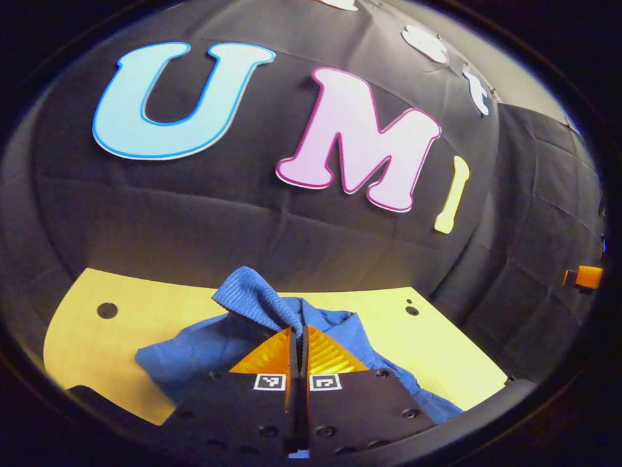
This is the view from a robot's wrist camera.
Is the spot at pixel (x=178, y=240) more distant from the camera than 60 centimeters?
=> No
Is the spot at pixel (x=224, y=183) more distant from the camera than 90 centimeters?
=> No
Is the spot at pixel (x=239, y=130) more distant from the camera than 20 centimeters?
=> Yes
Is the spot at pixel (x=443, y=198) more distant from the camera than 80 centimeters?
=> No
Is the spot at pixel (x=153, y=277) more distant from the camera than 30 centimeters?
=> Yes
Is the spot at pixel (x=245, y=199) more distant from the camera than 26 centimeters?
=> Yes
